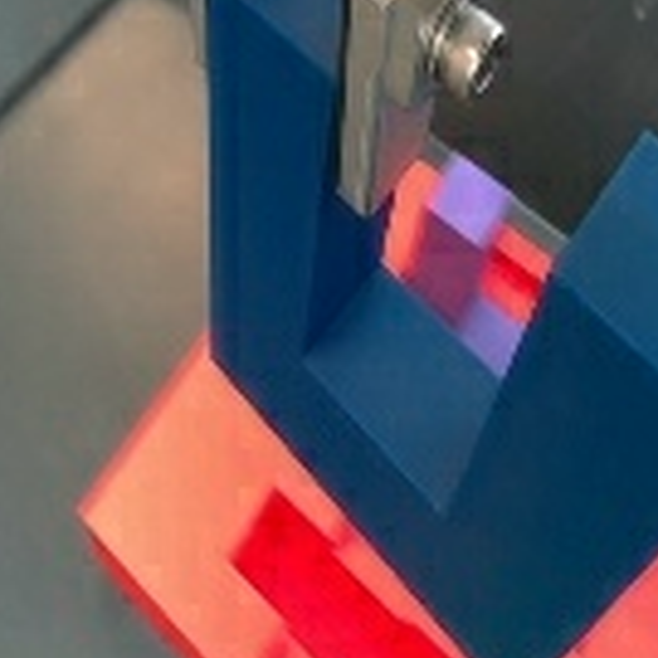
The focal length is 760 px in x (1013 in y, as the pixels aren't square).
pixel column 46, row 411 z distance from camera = 413 millimeters
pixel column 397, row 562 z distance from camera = 188 millimeters
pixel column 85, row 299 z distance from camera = 441 millimeters
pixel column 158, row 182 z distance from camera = 477 millimeters
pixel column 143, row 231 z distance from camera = 463 millimeters
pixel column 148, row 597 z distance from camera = 337 millimeters
